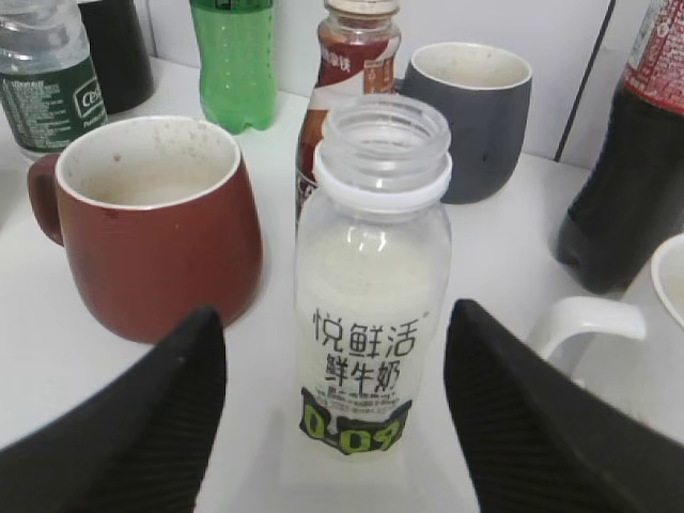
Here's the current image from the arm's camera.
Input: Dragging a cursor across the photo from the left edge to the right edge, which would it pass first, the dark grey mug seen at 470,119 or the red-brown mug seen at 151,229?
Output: The red-brown mug.
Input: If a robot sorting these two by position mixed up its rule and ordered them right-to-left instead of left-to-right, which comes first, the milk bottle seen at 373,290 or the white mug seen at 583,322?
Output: The white mug.
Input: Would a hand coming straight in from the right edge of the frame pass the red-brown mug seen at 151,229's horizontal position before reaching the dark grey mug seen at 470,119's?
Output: No.
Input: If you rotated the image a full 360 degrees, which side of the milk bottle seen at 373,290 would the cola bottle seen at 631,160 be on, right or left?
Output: Right.
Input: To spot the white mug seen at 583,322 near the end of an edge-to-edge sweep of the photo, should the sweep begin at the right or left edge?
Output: Left.
